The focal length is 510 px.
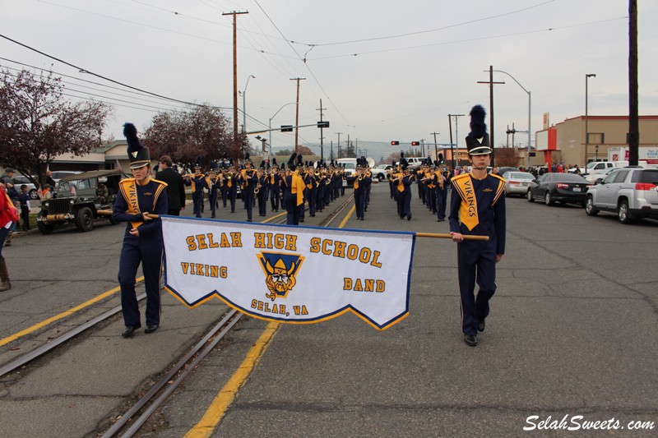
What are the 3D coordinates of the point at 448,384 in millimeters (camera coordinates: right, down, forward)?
(958, 1330, 4109)

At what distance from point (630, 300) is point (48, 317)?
7377mm

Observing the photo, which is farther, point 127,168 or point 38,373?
point 127,168

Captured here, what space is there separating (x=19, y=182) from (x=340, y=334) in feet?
128

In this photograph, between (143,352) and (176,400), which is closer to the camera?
(176,400)

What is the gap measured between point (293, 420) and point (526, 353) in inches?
96.3

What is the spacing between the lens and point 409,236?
4809 mm

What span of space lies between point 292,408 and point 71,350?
2.63 m

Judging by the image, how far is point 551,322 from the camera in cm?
577

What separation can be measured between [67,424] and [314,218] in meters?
15.0

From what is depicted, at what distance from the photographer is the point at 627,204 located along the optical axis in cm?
1547

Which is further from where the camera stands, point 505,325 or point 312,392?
point 505,325

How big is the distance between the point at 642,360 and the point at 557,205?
2045 cm

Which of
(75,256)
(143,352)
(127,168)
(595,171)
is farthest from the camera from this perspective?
(127,168)

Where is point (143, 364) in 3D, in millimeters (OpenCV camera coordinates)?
(-1675, 1315, 4637)

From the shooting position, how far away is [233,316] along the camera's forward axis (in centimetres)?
615

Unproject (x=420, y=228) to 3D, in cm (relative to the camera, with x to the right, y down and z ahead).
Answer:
(264, 26, 1477)

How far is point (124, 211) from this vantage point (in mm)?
5516

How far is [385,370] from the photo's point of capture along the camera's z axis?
4422 millimetres

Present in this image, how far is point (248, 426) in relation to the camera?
137 inches

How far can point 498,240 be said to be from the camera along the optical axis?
5.11 m

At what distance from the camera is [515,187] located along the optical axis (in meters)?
28.2

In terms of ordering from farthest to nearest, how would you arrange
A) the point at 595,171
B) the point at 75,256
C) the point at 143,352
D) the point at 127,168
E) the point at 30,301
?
1. the point at 127,168
2. the point at 595,171
3. the point at 75,256
4. the point at 30,301
5. the point at 143,352
